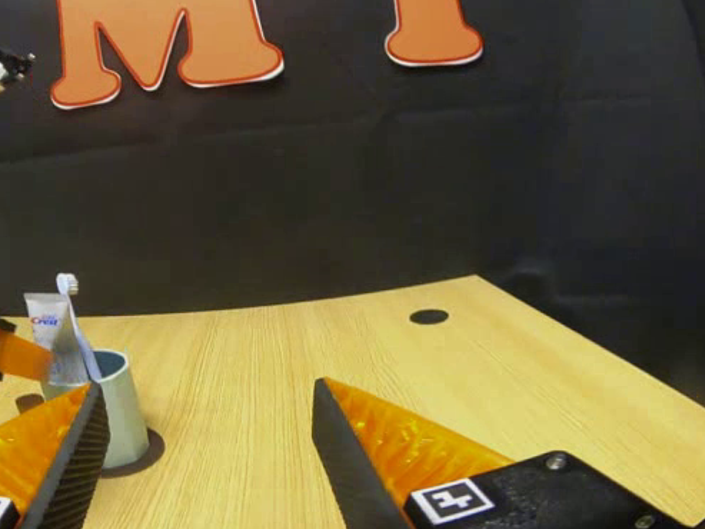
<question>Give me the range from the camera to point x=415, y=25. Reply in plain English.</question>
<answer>Close to 0.552 m.</answer>
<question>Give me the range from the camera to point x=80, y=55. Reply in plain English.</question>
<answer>Close to 0.522 m.</answer>
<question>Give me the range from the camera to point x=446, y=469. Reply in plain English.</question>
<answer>Close to 0.106 m.</answer>
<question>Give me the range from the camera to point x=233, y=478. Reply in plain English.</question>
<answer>Close to 0.326 m.</answer>
